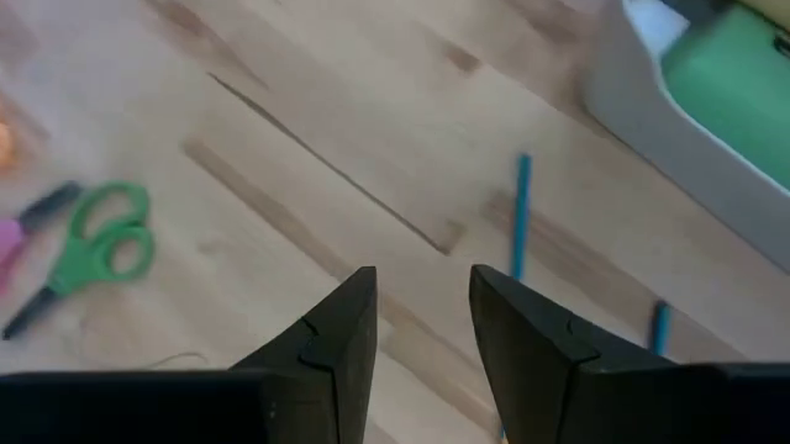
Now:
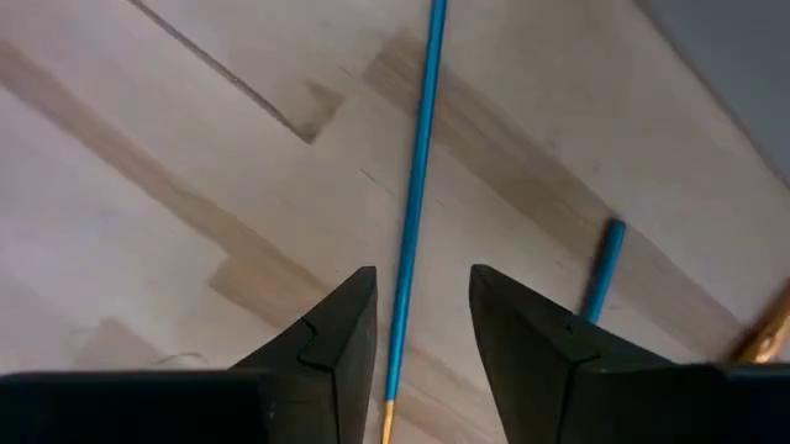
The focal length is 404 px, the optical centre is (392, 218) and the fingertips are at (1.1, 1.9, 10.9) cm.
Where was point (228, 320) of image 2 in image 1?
[392, 376]
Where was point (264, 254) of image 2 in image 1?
[419, 329]
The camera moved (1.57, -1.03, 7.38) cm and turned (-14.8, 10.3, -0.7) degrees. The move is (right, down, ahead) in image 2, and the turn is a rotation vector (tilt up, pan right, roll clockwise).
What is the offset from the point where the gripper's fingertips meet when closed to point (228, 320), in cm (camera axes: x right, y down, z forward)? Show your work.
Same point in image 1: (392, 376)
Lens distortion: small
With the camera's turn undone = (392, 376) rotated by (14.8, -10.3, 0.7) degrees = (319, 265)
Shift in x = 319 - 228 = 91 px
Pixels from centre = 319 - 392 = -73 px
Depth = (focal length * move right - pixels from centre * move ahead) / shift = (404 * 1.57 - (-73) * 7.38) / 91 = (634.28 - (-538.74)) / 91 = 1173.02 / 91 = 12.9 cm
Right of the camera = (x - centre x) * depth / focal length = (228 - 392) * 12.9 / 404 = -5.2 cm
Down from the camera = (y - centre y) * depth / focal length = (320 - 218) * 12.9 / 404 = 3.3 cm
Offset = (right, down, depth) - fingertips = (-5.2, 3.3, 12.9) - (1.1, 1.9, 10.9) = (-6.3, 1.4, 2.0) cm
Would closing now pinch that exact spot? no
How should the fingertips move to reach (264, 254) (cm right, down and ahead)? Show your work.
Same point in image 1: (419, 329)
Lens distortion: small
With the camera's turn undone = (419, 329) rotated by (14.8, -10.3, 0.7) degrees = (345, 222)
Shift in x = 345 - 264 = 81 px
Pixels from centre = 345 - 392 = -47 px
Depth = (focal length * move right - pixels from centre * move ahead) / shift = (404 * 1.57 - (-47) * 7.38) / 81 = (634.28 - (-346.86)) / 81 = 981.14 / 81 = 12.1 cm
Right of the camera = (x - centre x) * depth / focal length = (264 - 392) * 12.1 / 404 = -3.8 cm
Down from the camera = (y - centre y) * depth / focal length = (254 - 218) * 12.1 / 404 = 1.1 cm
Offset = (right, down, depth) - fingertips = (-3.8, 1.1, 12.1) - (1.1, 1.9, 10.9) = (-4.9, -0.8, 1.2) cm
Would closing now pinch that exact spot? maybe
